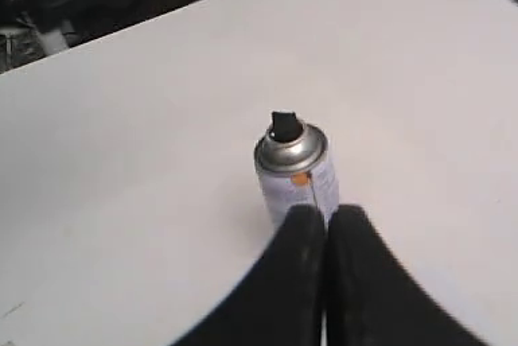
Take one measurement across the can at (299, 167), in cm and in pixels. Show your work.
Actual span ≈ 5.7 cm
Edges: (259, 177), (331, 160)
Apparent span = sqrt((331 - 259)^2 + (177 - 160)^2) = 74 px
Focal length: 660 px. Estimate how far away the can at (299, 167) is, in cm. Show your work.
Distance from the camera = focal length * actual span / apparent span = 660 * 5.7 / 74 = 50.8 cm
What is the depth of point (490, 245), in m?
0.576
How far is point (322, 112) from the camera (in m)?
0.758
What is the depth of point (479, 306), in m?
0.534
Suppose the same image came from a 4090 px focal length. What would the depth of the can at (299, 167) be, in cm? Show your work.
Distance from the camera = focal length * actual span / apparent span = 4090 * 5.7 / 74 = 315.0 cm
